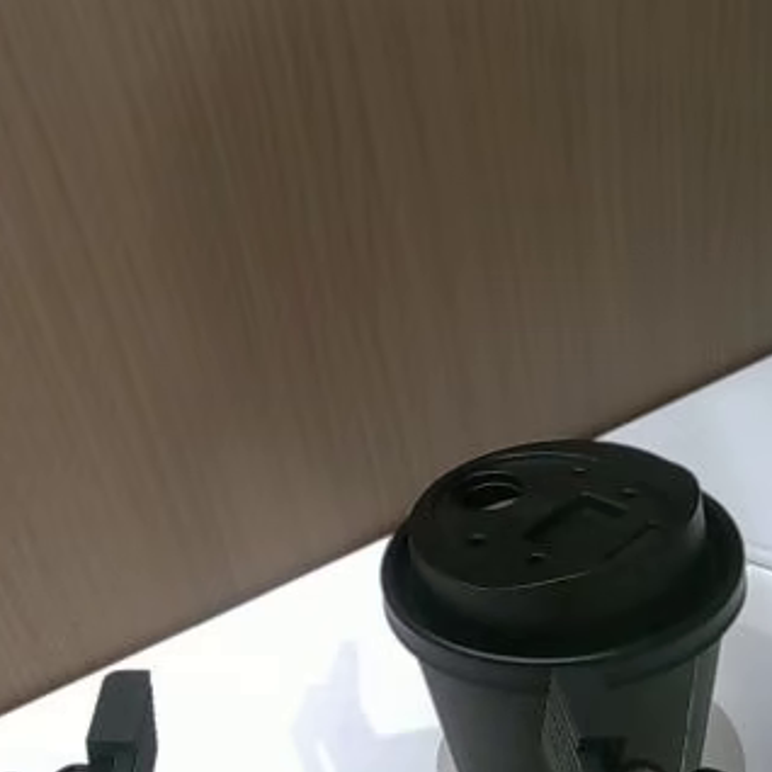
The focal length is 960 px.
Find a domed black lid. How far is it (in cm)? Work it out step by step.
Pixel: (574, 549)
Edge pixels: (389, 552), (741, 552)
Size in the image = 741 − 389 = 352 px
True size ≈ 8.0 cm
Depth = focal length × true size / size in the image = 960 × 8.0 / 352 = 21.8 cm
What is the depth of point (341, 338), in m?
0.39
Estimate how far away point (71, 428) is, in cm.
35.7
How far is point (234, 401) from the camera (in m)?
0.38
